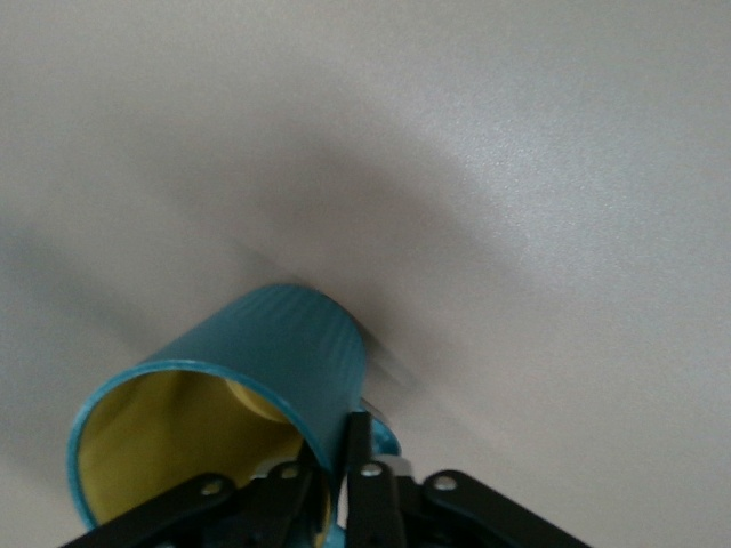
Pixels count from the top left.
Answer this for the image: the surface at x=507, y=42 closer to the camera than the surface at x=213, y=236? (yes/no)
yes

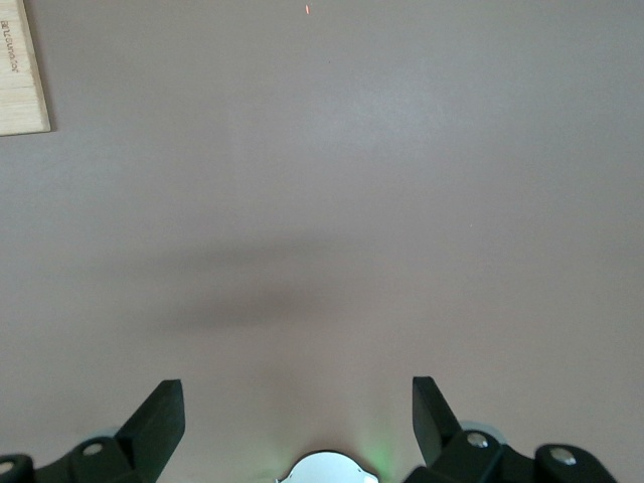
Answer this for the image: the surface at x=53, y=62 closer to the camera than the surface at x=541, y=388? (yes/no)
yes

